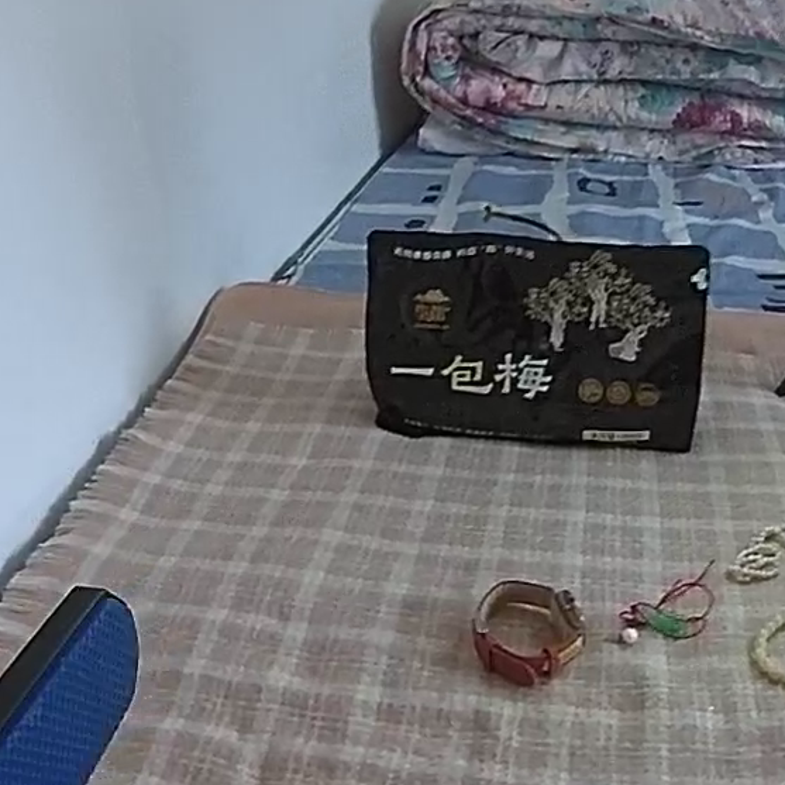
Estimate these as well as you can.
Given the black bag seen at column 488, row 333 and the red-strapped watch, the object that is smaller in reality is the red-strapped watch.
The vertical direction in the picture that takes the red-strapped watch to the black bag seen at column 488, row 333 is up.
To sit at the horizontal centre of the frame, the red-strapped watch should move left.
